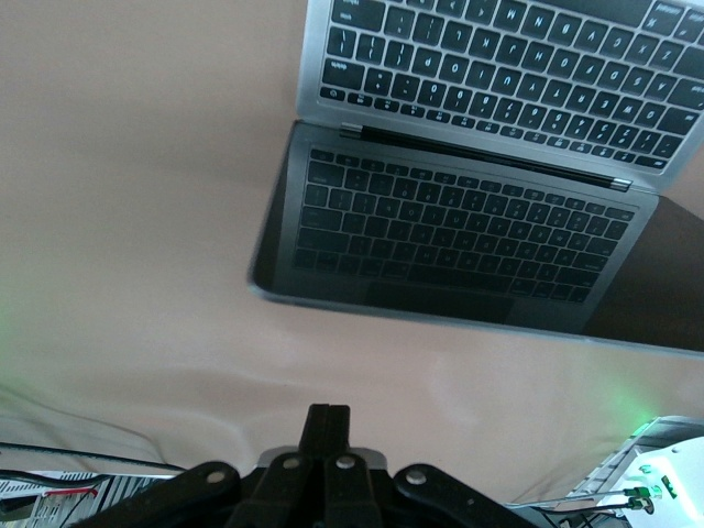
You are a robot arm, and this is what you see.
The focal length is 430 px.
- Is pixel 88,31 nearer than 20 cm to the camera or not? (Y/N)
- N
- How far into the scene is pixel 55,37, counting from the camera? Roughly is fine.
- 26 cm
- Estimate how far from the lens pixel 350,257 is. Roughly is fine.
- 16 cm
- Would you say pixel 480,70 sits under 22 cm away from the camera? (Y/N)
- N
